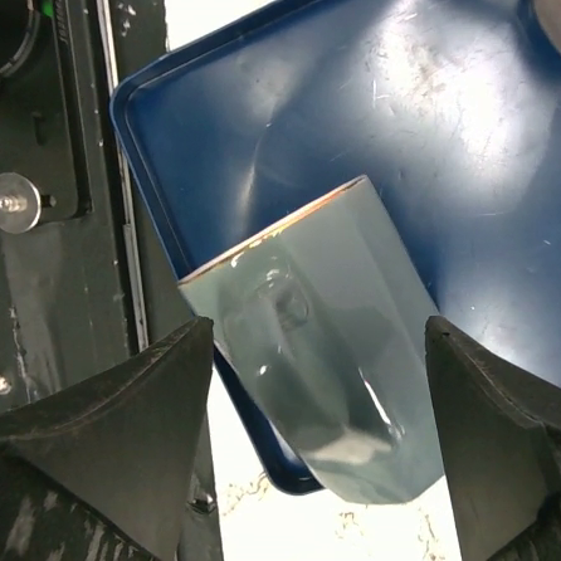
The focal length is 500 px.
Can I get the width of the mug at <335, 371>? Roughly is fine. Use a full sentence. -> The real width of the mug at <335, 371> is roughly 7 centimeters.
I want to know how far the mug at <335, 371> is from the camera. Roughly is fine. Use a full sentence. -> The distance from the camera to the mug at <335, 371> is 16 centimeters.
